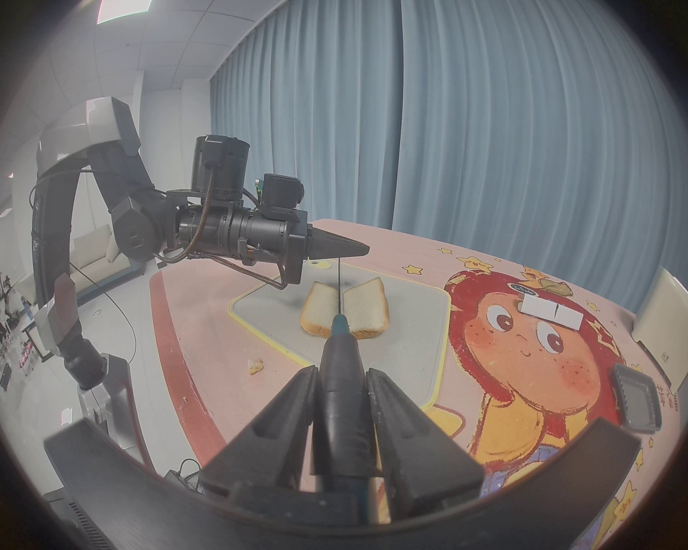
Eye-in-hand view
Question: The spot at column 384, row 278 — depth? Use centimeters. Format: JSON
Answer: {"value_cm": 28.9}

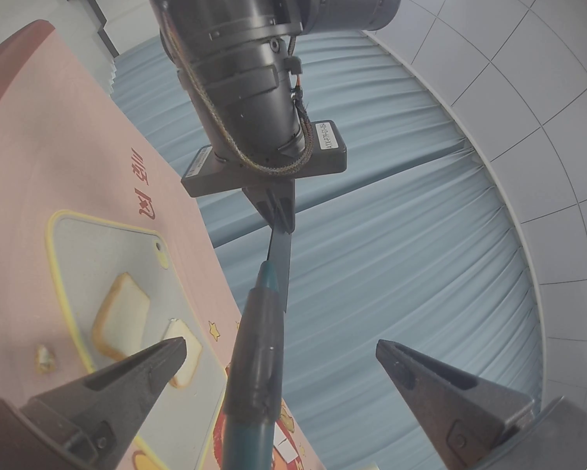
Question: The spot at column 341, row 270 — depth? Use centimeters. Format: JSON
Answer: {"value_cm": 108.8}

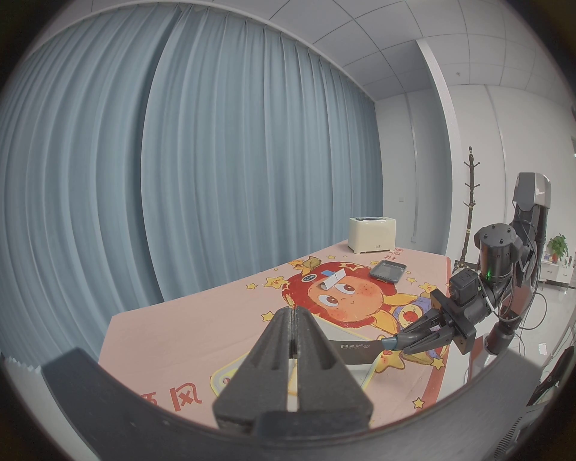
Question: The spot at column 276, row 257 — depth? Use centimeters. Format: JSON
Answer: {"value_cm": 122.9}

